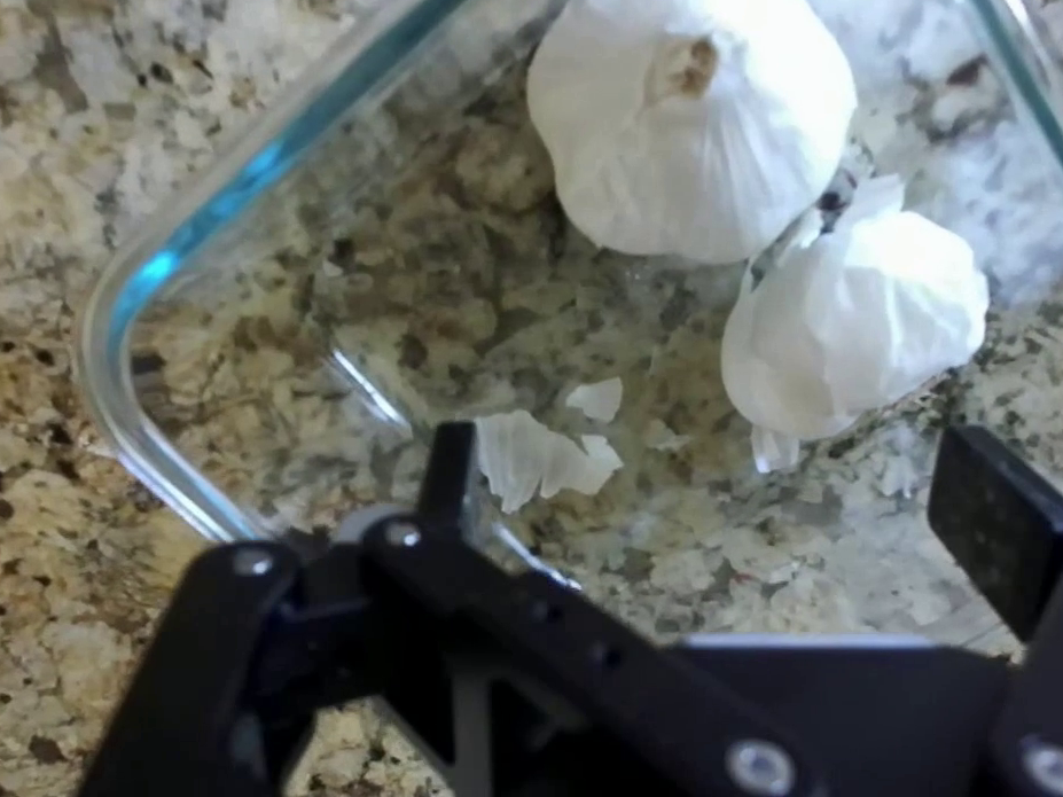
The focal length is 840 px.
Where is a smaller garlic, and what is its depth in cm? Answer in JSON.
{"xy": [851, 320], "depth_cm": 16.3}
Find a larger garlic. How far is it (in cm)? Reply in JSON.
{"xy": [690, 122], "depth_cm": 14.5}
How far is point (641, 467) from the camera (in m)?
0.224
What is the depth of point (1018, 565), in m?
0.132
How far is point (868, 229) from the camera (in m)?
0.166
